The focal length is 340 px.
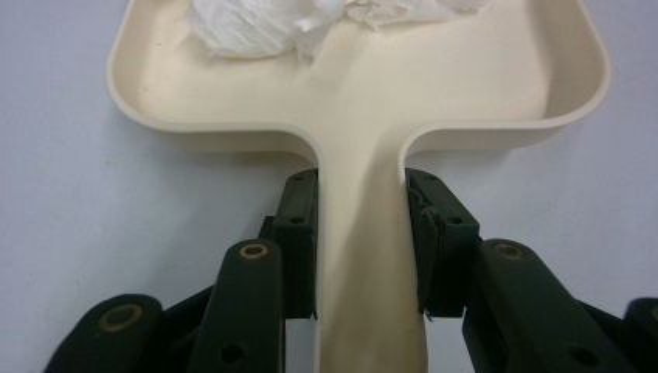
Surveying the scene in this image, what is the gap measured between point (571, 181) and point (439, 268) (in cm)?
10.5

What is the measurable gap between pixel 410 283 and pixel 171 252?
95mm

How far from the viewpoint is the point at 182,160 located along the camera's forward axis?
14.2 cm

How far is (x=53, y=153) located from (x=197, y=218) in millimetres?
71

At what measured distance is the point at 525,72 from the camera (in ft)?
0.458

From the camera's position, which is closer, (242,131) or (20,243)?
(242,131)

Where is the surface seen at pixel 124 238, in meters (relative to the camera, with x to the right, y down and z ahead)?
(-0.081, 0.021, 0.134)

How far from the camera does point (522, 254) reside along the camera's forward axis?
6.8cm

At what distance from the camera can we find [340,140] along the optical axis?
0.409 feet

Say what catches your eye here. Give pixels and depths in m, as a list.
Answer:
- dustpan (365, 117): 0.130 m

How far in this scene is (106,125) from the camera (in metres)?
0.145

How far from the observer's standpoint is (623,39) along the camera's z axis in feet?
0.518

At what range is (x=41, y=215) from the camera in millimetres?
136

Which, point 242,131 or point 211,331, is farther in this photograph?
point 242,131

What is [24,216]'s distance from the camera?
136 mm

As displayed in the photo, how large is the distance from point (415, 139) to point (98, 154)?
0.429 feet

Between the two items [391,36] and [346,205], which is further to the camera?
[391,36]

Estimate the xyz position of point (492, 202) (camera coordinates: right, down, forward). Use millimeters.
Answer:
(68, 7, 138)
